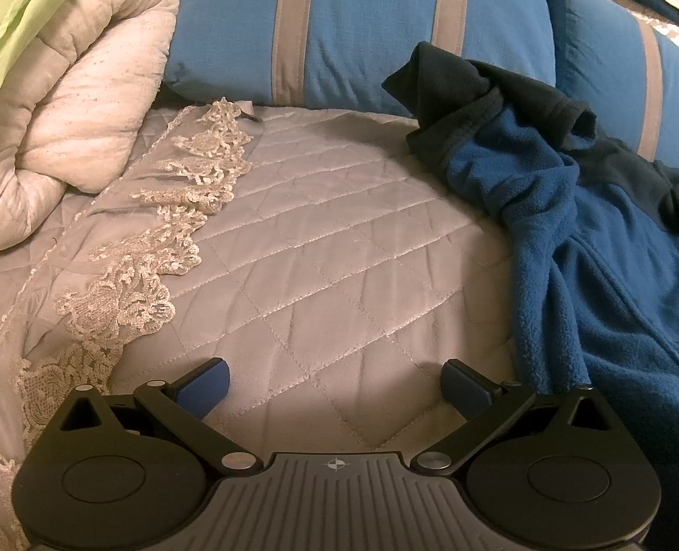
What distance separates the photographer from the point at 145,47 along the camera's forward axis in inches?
9.98

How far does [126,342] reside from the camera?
0.446ft

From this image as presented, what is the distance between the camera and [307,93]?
384 mm

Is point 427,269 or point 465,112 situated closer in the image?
point 427,269

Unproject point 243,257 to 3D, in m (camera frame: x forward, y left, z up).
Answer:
(0.187, 0.056, 0.011)

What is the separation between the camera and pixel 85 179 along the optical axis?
0.806ft

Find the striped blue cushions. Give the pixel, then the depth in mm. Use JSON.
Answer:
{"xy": [339, 39], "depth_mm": 333}

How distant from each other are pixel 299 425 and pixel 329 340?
0.043 meters

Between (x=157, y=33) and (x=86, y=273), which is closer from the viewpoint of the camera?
(x=86, y=273)

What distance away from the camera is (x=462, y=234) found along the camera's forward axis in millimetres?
212

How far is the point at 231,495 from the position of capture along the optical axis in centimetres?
4.8

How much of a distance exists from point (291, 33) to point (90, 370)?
0.408 metres

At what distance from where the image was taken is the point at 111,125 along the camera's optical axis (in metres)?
0.247

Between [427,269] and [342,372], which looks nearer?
[342,372]

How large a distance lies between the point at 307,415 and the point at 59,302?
16.6cm

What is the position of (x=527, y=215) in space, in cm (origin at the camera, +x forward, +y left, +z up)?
(19.4, -12.6, 4.1)

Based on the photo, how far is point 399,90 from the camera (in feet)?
0.924

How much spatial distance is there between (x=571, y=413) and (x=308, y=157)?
28.1 cm
